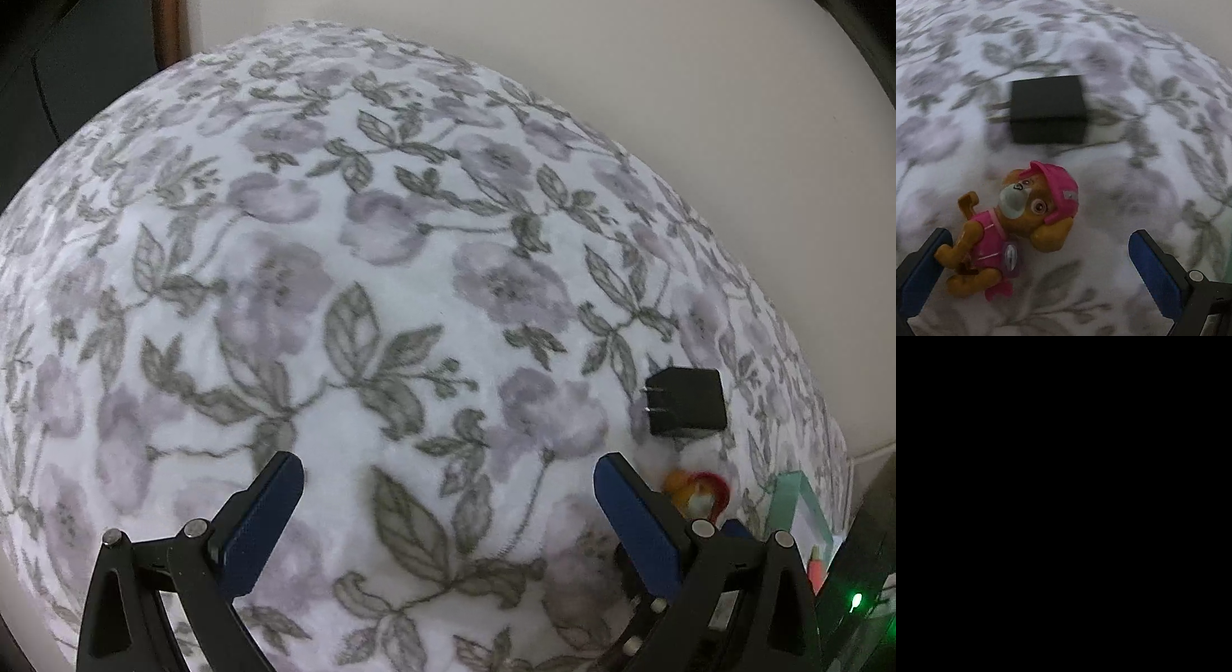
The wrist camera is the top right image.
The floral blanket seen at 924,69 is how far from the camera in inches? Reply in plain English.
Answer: The floral blanket seen at 924,69 sits 7.2 inches from the camera.
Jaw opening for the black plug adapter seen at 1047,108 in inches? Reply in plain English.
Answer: Measured across, the black plug adapter seen at 1047,108 comes to 1.9 inches.
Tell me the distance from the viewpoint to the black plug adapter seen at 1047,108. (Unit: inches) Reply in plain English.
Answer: The depth at the black plug adapter seen at 1047,108 is 4.9 inches.
